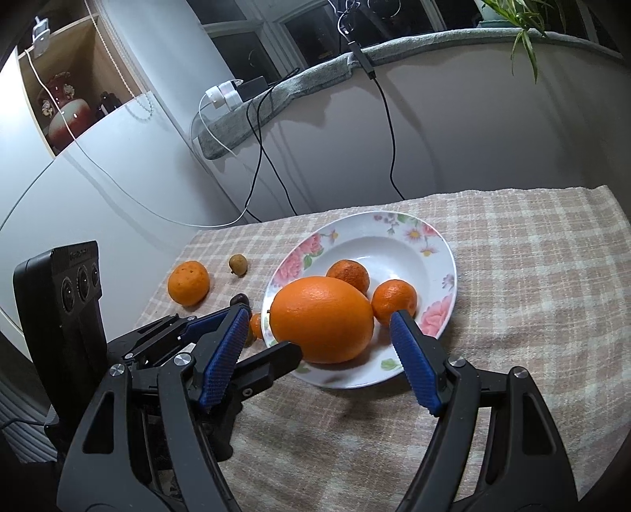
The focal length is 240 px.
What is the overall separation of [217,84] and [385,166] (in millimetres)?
598

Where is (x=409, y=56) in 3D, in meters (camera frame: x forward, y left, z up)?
(0.255, -0.137, 0.287)

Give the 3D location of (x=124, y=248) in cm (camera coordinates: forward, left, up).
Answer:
(40.6, 41.9, 0.2)

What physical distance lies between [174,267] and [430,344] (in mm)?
541

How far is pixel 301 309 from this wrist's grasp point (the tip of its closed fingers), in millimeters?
29

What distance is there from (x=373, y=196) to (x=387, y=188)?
3.9cm

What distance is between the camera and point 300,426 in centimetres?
15.5

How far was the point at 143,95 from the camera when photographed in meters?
0.40

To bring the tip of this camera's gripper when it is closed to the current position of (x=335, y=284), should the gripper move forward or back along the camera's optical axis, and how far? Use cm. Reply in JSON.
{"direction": "forward", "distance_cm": 3.8}

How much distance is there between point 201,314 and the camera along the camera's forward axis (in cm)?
32.0

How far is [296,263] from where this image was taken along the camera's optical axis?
0.26 m

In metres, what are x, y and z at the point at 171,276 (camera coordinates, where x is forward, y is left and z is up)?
(0.330, 0.228, -0.043)

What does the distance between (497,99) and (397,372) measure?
0.40 meters

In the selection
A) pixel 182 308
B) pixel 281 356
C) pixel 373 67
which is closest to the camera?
pixel 281 356

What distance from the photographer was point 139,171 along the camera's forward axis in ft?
1.42

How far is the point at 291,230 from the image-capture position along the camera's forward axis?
0.36m

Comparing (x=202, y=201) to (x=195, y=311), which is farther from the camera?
(x=202, y=201)

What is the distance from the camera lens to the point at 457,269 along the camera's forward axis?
19.6 centimetres

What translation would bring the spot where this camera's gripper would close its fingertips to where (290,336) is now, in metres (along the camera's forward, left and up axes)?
(0.028, 0.019, -0.023)

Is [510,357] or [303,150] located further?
[303,150]

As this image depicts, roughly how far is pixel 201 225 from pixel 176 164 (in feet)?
0.59

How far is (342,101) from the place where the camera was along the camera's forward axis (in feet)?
1.18

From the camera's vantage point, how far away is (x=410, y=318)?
0.10 metres

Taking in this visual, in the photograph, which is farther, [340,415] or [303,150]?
[303,150]

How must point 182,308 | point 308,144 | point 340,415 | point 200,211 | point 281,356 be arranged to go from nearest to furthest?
1. point 281,356
2. point 340,415
3. point 182,308
4. point 308,144
5. point 200,211

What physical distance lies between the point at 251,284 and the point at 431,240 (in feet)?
0.76

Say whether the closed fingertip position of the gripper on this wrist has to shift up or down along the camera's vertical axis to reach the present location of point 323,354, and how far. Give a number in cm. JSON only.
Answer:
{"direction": "down", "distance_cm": 3.5}
